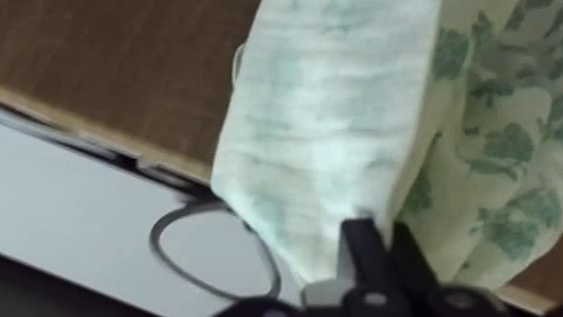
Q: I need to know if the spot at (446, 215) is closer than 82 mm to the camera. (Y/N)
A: N
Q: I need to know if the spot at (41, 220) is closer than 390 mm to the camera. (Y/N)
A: N
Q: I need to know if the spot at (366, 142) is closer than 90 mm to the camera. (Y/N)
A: N
